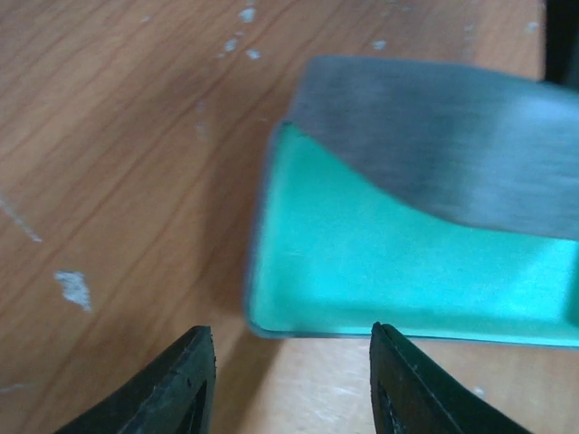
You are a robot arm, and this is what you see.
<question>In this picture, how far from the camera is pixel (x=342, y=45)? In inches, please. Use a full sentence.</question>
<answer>In camera coordinates, pixel (x=342, y=45) has a depth of 5.9 inches.</answer>
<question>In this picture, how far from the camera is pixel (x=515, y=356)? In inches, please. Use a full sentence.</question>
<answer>In camera coordinates, pixel (x=515, y=356) has a depth of 5.9 inches.</answer>
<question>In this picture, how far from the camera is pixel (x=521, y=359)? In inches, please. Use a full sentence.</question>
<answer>In camera coordinates, pixel (x=521, y=359) has a depth of 6.0 inches.</answer>
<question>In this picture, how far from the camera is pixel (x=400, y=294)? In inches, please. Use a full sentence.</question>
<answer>In camera coordinates, pixel (x=400, y=294) has a depth of 5.1 inches.</answer>
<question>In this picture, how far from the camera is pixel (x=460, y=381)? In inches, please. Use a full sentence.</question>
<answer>In camera coordinates, pixel (x=460, y=381) has a depth of 5.5 inches.</answer>
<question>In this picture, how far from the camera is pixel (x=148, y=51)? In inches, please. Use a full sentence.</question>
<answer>In camera coordinates, pixel (x=148, y=51) has a depth of 4.7 inches.</answer>
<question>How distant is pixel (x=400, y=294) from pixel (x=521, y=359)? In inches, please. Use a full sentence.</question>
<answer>The estimated distance from pixel (x=400, y=294) to pixel (x=521, y=359) is 2.8 inches.</answer>
